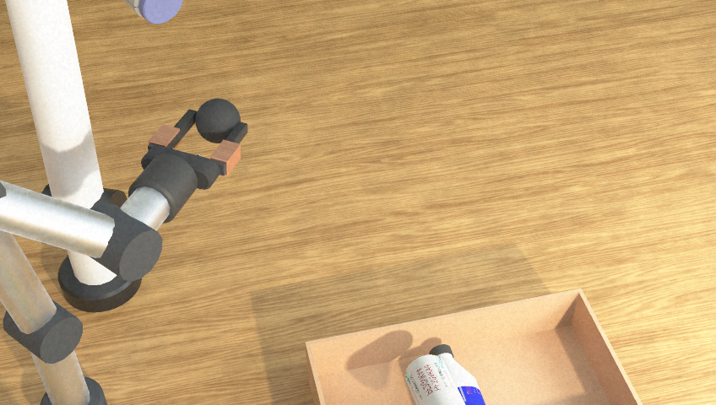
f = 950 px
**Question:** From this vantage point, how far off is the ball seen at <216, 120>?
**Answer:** 118 cm.

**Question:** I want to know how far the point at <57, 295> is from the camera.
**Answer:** 138 cm.

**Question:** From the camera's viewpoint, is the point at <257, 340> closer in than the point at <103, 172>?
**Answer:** Yes.

